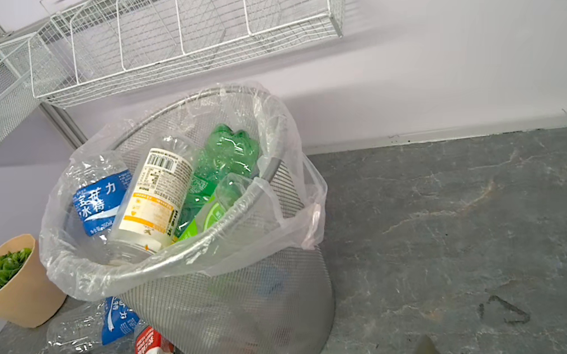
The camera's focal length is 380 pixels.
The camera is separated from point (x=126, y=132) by 18.4 inches.
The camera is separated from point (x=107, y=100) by 33.8 inches.
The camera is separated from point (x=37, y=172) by 33.8 inches.
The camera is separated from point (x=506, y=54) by 24.0 inches.
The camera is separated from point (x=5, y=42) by 29.4 inches.
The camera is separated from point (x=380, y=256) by 22.2 inches.
